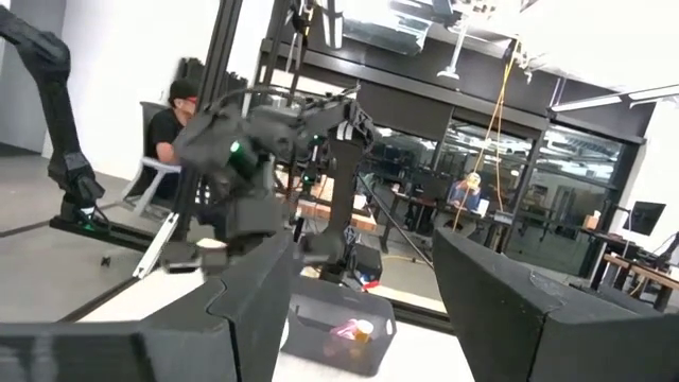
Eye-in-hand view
Input: The spot at (517, 267) from the spot at (646, 52), distance? Answer in m.
Output: It comes to 4.27 m.
Input: What distance separates the spot at (517, 267) from the camera? Answer in m.
Output: It's 0.08 m away.
Input: the depth at the spot at (455, 134)? Answer in m.
Output: 3.73 m or so.
Input: Which is nearer to the camera, would you say: the spot at (646, 52) or the spot at (566, 152)?
Output: It looks like the spot at (646, 52) is nearer.
